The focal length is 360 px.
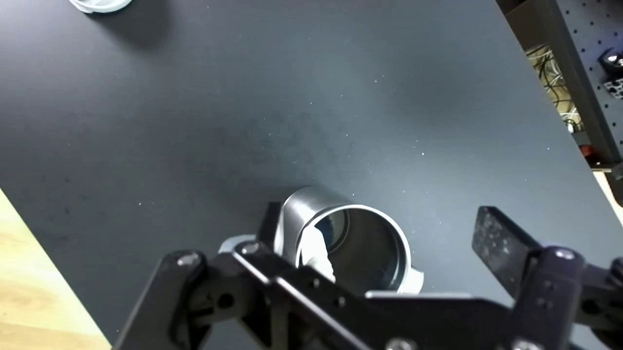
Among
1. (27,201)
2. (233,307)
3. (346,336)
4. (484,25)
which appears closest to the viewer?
(346,336)

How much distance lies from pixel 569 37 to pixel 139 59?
60.4cm

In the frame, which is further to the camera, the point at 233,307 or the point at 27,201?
the point at 27,201

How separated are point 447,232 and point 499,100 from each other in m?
0.203

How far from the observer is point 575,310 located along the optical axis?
0.277 ft

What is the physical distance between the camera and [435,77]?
19.72 inches

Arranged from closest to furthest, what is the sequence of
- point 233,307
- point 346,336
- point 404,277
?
1. point 346,336
2. point 233,307
3. point 404,277

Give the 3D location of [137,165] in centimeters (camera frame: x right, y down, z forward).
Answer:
(-22.5, -1.5, 45.6)

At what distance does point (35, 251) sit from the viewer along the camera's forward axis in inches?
43.55

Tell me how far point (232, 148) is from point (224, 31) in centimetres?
15.4

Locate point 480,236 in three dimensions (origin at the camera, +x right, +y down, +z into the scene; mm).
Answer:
(72, 26, 155)

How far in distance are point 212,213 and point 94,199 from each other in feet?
0.479

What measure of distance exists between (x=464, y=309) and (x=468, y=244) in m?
0.464

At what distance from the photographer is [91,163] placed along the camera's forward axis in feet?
1.476

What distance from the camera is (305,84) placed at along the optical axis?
479 millimetres

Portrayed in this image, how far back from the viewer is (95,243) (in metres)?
0.452

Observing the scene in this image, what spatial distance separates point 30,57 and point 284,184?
34.8cm

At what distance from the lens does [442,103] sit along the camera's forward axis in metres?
0.503

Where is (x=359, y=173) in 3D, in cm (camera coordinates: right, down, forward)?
(6.3, -0.4, 49.1)

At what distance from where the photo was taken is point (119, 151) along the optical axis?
0.453 meters

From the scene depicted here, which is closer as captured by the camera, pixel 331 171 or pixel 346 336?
pixel 346 336

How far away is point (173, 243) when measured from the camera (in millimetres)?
463

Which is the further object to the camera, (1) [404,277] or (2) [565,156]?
(2) [565,156]
